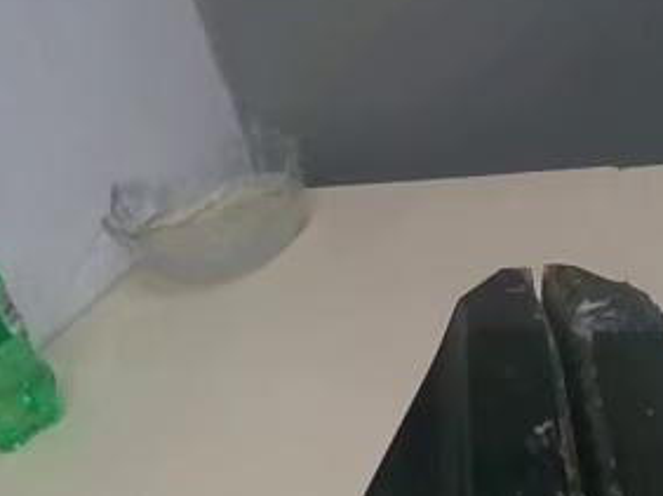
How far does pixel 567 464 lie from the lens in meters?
0.064

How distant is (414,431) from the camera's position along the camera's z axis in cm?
7.2

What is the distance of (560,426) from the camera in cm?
6.6

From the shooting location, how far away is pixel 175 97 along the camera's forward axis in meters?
0.842

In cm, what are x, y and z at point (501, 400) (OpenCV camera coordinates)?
(1.3, 1.1, 6.9)

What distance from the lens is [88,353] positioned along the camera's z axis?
2.265ft

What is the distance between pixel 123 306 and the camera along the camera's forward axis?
28.99 inches

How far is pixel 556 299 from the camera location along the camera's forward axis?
82 mm

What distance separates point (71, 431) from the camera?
60.9cm

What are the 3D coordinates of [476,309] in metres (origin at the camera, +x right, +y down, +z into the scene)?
(0.013, 0.005, 0.082)

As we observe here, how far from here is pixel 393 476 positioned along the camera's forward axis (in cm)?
6.9
